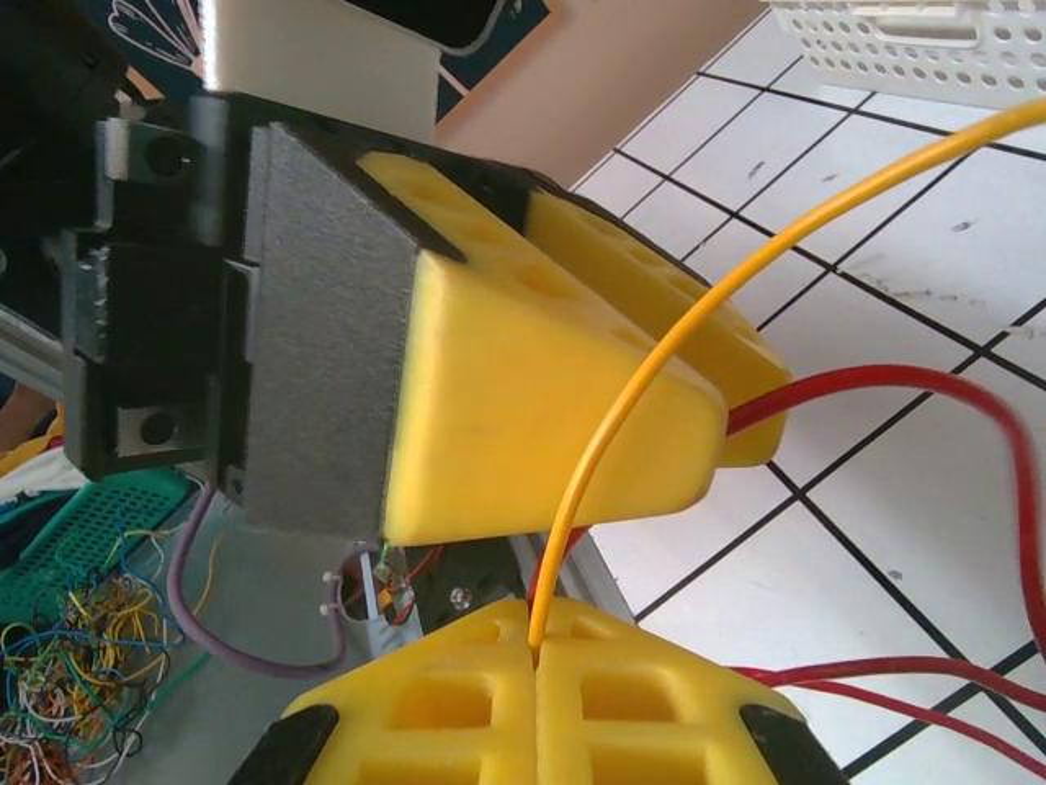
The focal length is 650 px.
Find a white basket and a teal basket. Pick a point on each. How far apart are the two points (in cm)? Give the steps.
White basket: pixel (974, 53), depth ≈ 32.7 cm
Teal basket: pixel (133, 499), depth ≈ 72.0 cm
Offset across the image ≈ 72.9 cm
Depth offset = 72.0 - 32.7 = 39.3 cm
Straight-line distance = √(offset across the image² + depth offset²) = √(72.9² + 39.3²) = 82.8 cm
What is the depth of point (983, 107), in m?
0.357
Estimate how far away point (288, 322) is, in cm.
8.4
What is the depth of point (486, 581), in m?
0.382
